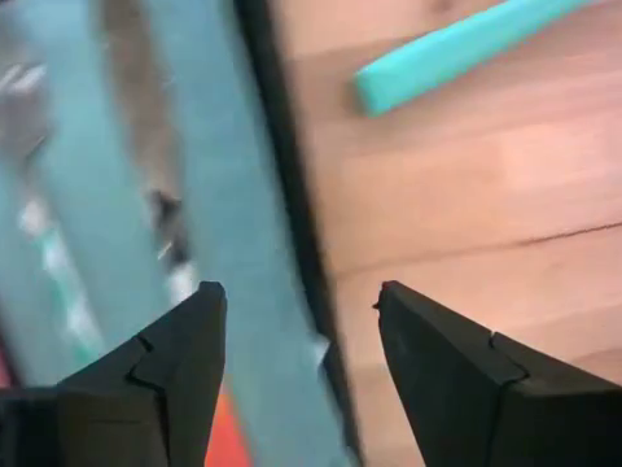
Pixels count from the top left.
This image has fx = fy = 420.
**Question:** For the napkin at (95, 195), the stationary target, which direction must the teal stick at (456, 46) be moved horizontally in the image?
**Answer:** left

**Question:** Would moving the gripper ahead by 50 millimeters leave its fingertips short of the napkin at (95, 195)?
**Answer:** yes

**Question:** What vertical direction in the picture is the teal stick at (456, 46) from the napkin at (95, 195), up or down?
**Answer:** up

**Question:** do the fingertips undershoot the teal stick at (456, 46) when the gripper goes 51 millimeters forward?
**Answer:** yes

